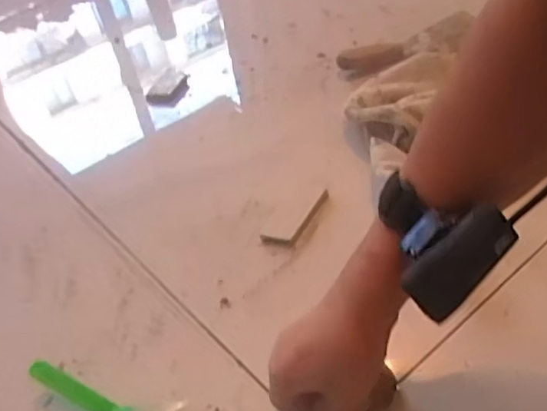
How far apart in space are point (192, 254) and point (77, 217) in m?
0.133

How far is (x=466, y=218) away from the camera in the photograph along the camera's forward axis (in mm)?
333

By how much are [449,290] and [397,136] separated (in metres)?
0.304

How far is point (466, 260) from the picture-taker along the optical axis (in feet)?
1.097

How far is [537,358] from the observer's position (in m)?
0.453

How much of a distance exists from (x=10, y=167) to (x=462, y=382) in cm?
51.1

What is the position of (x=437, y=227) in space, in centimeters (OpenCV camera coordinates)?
(9.4, 1.4, 33.7)

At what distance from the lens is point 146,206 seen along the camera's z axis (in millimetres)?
612

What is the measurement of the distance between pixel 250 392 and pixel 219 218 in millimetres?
191

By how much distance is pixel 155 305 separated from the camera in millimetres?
541

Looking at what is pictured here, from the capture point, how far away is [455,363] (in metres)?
0.459

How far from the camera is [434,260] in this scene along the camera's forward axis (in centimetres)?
33.6

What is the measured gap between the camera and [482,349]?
463mm

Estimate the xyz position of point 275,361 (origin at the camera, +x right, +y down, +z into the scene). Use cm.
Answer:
(0.3, 10.7, 41.1)

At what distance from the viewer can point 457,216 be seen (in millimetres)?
340

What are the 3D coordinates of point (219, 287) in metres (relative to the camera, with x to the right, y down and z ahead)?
(-0.044, 0.074, 0.543)

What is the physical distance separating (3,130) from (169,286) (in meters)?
0.313
